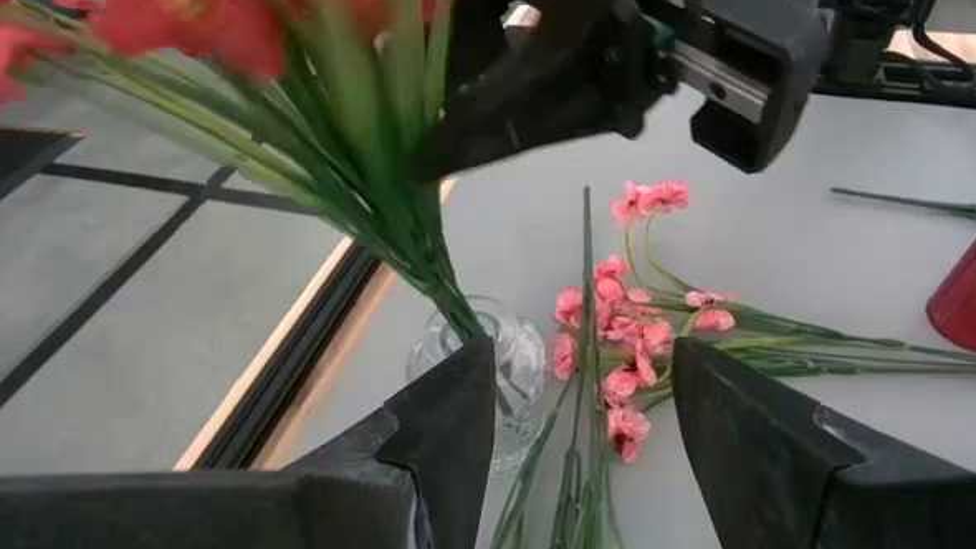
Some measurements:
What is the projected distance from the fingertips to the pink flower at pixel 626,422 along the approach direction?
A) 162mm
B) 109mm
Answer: A) 162mm
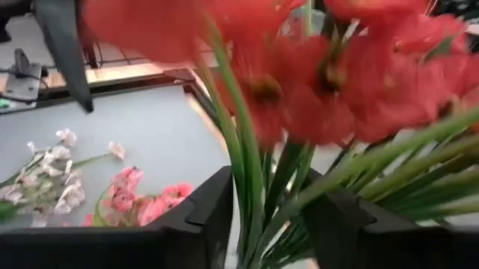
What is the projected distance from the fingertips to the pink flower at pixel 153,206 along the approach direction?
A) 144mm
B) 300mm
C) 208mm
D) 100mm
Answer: A) 144mm
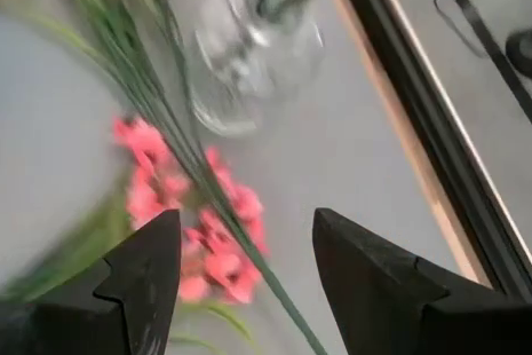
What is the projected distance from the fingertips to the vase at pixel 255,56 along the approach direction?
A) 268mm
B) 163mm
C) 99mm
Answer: C) 99mm
